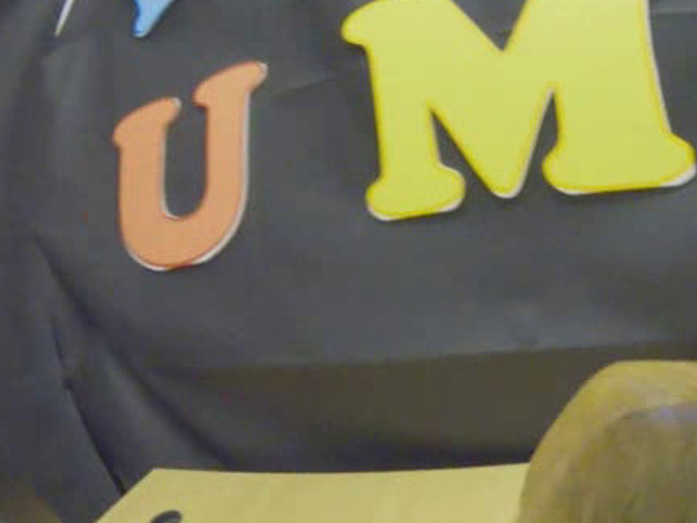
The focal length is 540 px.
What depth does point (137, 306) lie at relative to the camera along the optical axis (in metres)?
0.838

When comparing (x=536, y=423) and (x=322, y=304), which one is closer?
(x=536, y=423)

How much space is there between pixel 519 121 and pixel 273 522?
59.7cm

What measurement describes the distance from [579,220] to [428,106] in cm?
22.3

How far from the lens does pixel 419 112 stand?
23.12 inches

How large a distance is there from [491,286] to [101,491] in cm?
98.6

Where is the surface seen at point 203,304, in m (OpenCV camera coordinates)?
(-0.216, 0.059, 0.771)

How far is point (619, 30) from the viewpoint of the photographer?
1.494 ft

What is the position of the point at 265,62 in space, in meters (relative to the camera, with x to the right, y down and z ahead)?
(-0.138, -0.314, 0.700)

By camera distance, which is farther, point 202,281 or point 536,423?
point 202,281

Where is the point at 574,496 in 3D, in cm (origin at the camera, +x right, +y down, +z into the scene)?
(3.1, 3.7, 6.4)

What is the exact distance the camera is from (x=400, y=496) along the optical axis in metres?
0.583

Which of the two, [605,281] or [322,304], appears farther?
[322,304]

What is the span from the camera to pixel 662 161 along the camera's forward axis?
45.2 centimetres

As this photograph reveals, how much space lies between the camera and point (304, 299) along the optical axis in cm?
68.6

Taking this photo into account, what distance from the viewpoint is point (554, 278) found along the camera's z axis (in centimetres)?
52.8

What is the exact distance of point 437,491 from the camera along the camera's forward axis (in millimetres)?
573

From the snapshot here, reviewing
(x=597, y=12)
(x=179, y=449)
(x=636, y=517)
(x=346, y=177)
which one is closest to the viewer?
(x=636, y=517)

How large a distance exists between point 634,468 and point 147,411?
982 millimetres

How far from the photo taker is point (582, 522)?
63 mm

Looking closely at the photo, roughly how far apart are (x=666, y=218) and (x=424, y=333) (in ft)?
0.997

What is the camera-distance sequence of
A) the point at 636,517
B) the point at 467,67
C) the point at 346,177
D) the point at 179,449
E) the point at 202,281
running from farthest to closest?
the point at 179,449
the point at 202,281
the point at 346,177
the point at 467,67
the point at 636,517

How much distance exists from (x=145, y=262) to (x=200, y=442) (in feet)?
1.141
